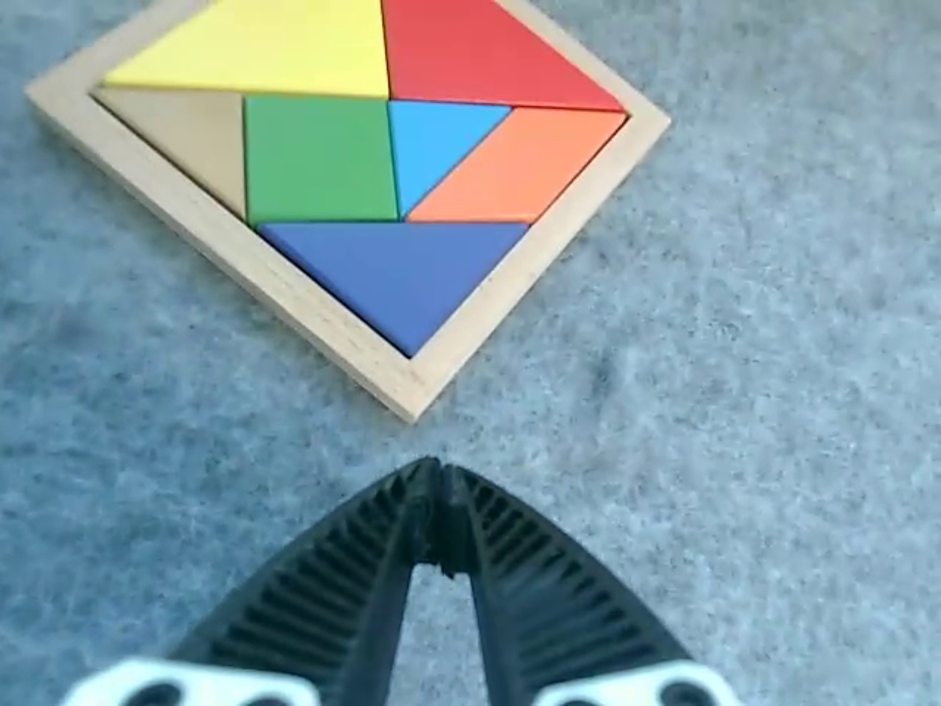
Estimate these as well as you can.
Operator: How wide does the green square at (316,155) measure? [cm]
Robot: roughly 3.5 centimeters
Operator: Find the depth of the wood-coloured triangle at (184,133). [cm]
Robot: I'd estimate 16.0 centimeters.
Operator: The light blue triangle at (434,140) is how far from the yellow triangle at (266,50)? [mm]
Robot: Straight line: 48 millimeters.
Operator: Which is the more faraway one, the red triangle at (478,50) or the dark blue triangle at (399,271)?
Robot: It's the red triangle.
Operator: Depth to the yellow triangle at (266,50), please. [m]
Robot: Its depth is about 0.172 meters.
